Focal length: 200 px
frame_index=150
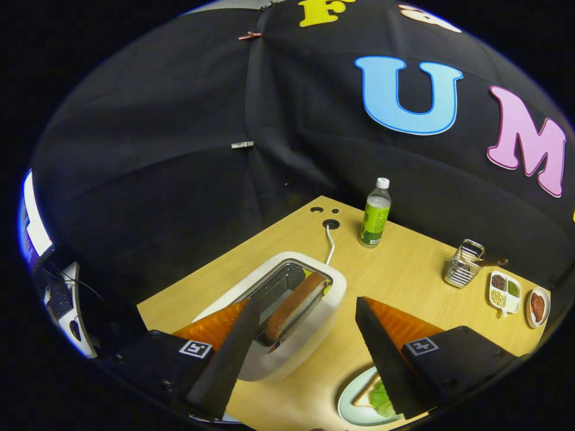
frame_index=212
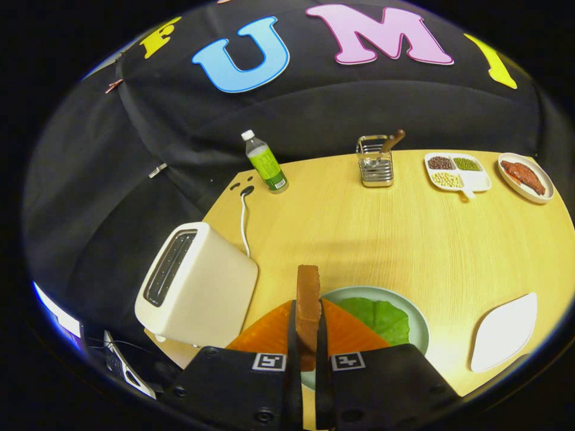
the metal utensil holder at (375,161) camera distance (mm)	375
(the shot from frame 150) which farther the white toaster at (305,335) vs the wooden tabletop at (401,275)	wooden tabletop
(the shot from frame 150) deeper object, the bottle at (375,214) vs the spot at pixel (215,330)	bottle at (375,214)
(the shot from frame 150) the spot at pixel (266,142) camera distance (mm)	795
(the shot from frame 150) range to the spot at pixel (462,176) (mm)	397
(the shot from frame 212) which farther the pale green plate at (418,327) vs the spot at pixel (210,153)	spot at pixel (210,153)
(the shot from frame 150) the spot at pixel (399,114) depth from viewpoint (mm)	442
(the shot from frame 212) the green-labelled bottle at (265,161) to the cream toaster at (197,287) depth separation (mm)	271
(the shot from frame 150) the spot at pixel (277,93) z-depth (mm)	674
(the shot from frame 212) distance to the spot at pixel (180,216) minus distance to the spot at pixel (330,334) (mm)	782
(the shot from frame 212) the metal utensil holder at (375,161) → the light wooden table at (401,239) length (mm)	199
